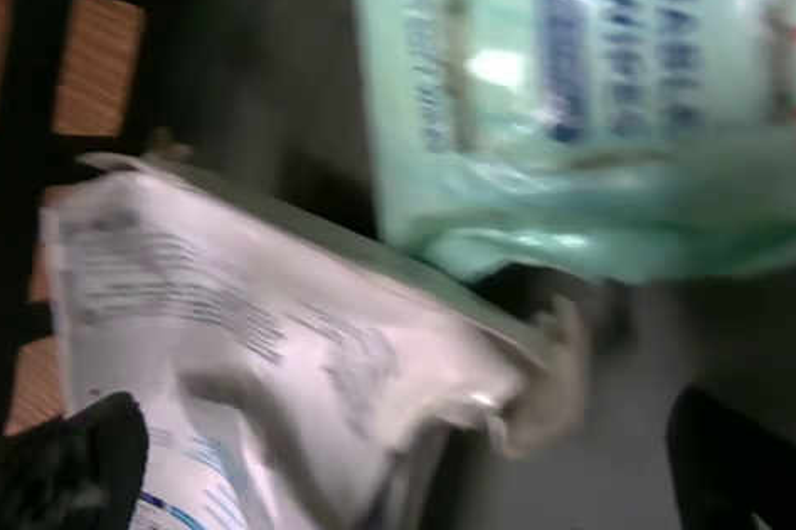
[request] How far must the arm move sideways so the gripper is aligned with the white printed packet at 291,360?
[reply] 1.9 centimetres to the left
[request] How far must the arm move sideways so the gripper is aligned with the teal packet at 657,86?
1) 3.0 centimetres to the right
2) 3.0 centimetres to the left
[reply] 1
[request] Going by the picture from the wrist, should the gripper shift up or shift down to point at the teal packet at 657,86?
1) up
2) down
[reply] 1
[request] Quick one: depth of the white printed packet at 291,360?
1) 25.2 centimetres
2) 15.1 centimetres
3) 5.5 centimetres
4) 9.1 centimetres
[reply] 4
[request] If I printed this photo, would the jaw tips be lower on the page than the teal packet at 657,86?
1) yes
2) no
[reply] 1
